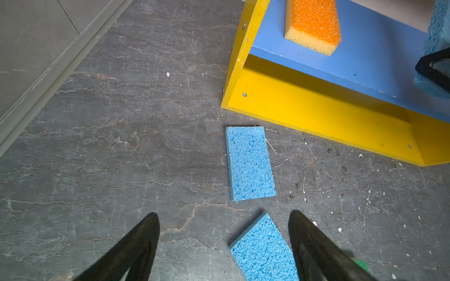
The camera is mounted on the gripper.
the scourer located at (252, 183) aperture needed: 7.5 cm
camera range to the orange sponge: 20.1 cm
